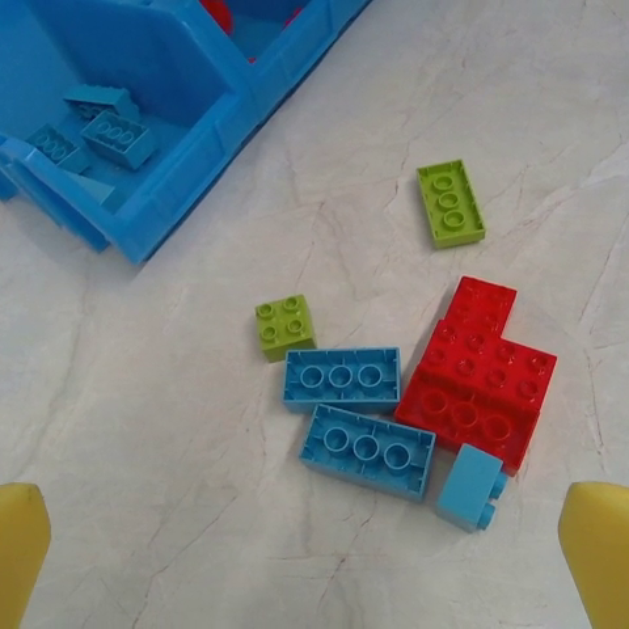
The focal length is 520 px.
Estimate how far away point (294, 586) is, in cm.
25.5
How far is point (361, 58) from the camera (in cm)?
44.7
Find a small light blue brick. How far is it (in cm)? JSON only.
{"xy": [469, 486], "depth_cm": 23.1}
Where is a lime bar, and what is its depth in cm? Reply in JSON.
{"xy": [451, 203], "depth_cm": 34.1}
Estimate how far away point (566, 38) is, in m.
0.404
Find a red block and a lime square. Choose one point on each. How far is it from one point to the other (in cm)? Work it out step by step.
Red block: at (480, 380), depth ≈ 26.5 cm
Lime square: at (283, 325), depth ≈ 30.9 cm
Gap in the image plane ≈ 10.6 cm
Depth gap = 30.9 − 26.5 = 4.4 cm
Distance = √(gap in the image plane² + depth gap²) = √(10.6² + 4.4²) = 11.5 cm
